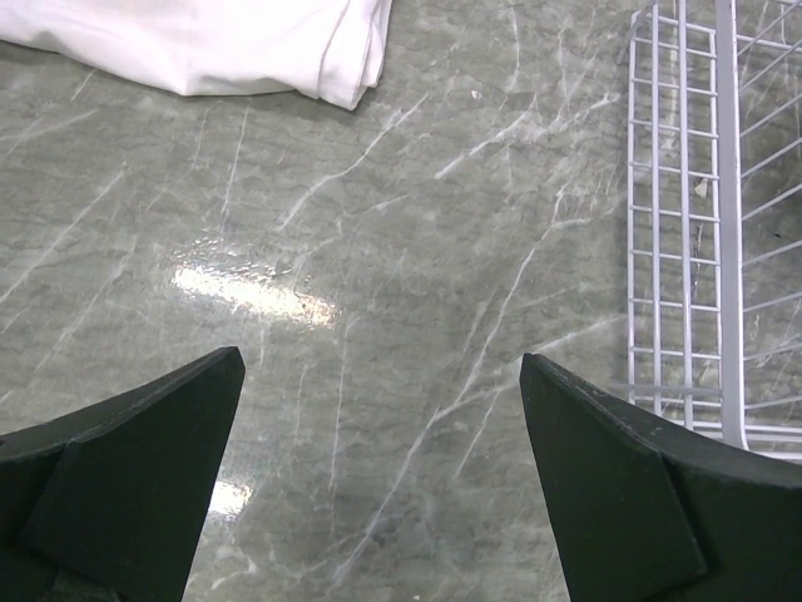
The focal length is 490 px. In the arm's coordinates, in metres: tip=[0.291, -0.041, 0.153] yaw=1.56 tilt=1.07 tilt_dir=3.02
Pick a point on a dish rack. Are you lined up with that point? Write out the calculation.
Dish rack: pixel (708, 282)
Where the gripper would land if it went straight down: (340, 376)
Offset right in the image ~ 0.252 m
Offset up in the image ~ 0.069 m
Image right, in the arm's axes = (cos(yaw), sin(yaw)) = (cos(1.56), sin(1.56)) = (0.011, 1.000)
Image up, in the arm's axes = (-sin(yaw), cos(yaw)) = (-1.000, 0.011)
Move = offset right * image right + offset up * image up = 0.252 * (0.011, 1.000) + 0.069 * (-1.000, 0.011) = (-0.066, 0.253) m
Goal = tip + move = (0.291, -0.041) + (-0.066, 0.253) = (0.225, 0.212) m
Length of the move = sqrt((-0.066)**2 + 0.253**2) = 0.261 m
Lined up (within 0.02 m)? 0.261 >= 0.02, so no
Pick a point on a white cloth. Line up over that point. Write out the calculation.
White cloth: pixel (184, 47)
Where the gripper would land if it went straight down: (340, 376)
Offset right in the image ~ -0.098 m
Offset up in the image ~ 0.185 m
Image right, in the arm's axes = (cos(yaw), sin(yaw)) = (cos(1.56), sin(1.56)) = (0.011, 1.000)
Image up, in the arm's axes = (-sin(yaw), cos(yaw)) = (-1.000, 0.011)
Move = offset right * image right + offset up * image up = -0.098 * (0.011, 1.000) + 0.185 * (-1.000, 0.011) = (-0.186, -0.096) m
Goal = tip + move = (0.291, -0.041) + (-0.186, -0.096) = (0.105, -0.137) m
Length of the move = sqrt((-0.186)**2 + (-0.096)**2) = 0.209 m
Already lined up (within 0.02 m)? 0.209 >= 0.02, so no
